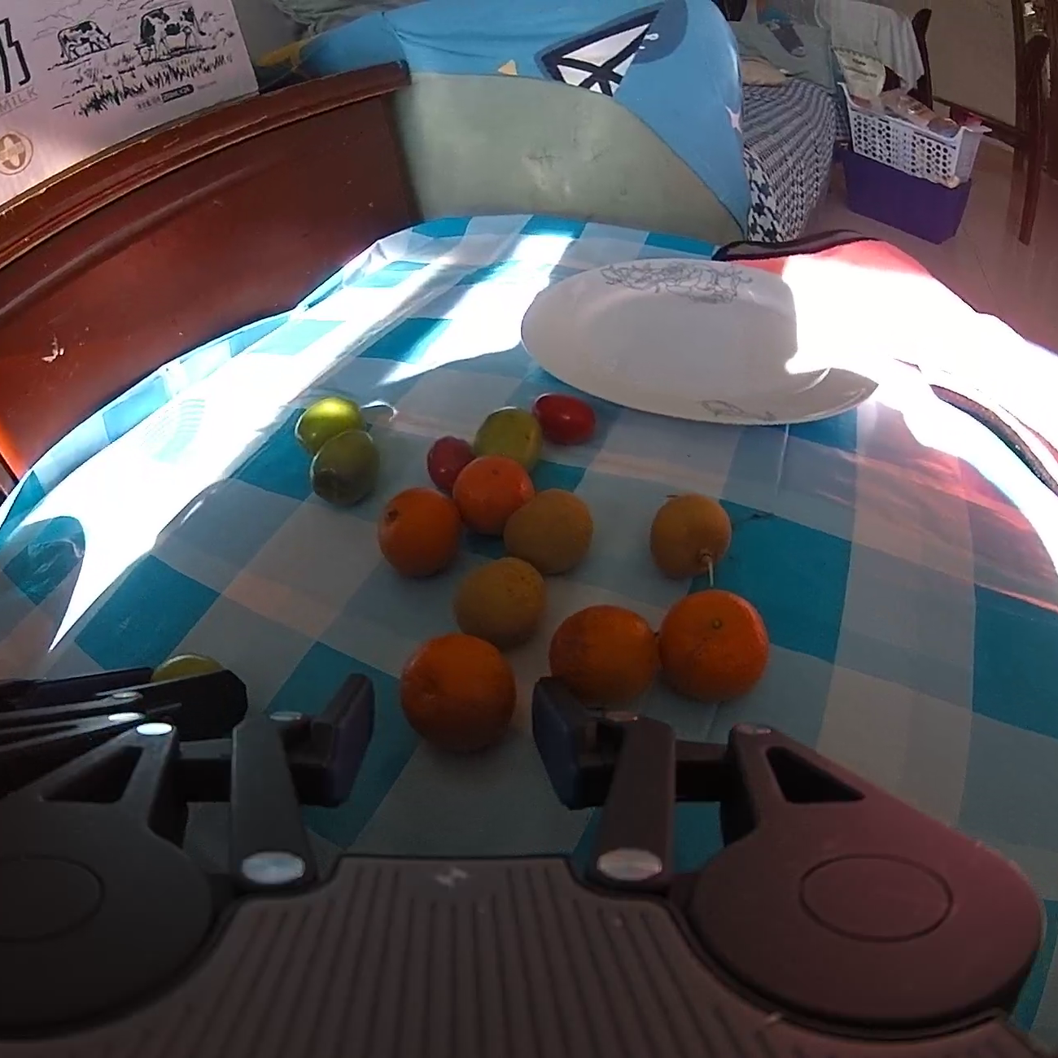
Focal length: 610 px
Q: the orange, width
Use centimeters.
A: 3.3 centimetres
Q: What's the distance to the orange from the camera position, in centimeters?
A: 16.1 centimetres
